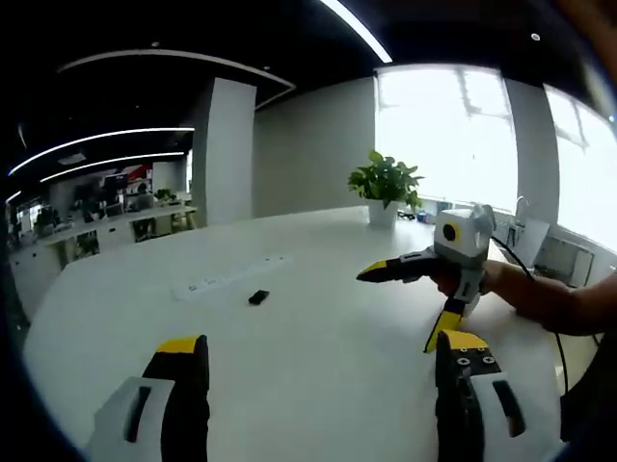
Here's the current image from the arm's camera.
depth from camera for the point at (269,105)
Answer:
around 308 centimeters
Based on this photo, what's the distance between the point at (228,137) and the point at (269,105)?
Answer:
around 142 centimeters
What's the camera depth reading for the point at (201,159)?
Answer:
around 223 centimeters
